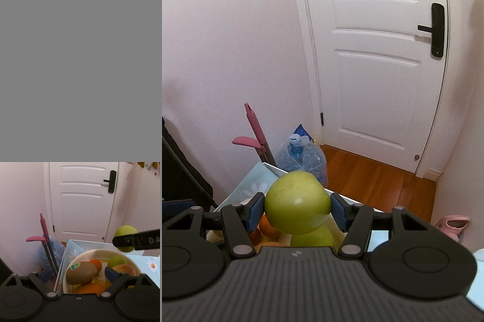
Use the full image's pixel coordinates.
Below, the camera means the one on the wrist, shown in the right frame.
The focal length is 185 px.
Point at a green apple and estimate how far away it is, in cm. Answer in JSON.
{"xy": [297, 203], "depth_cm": 11.5}
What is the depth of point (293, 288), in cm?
4.0
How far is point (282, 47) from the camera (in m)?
0.868
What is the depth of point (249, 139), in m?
0.497
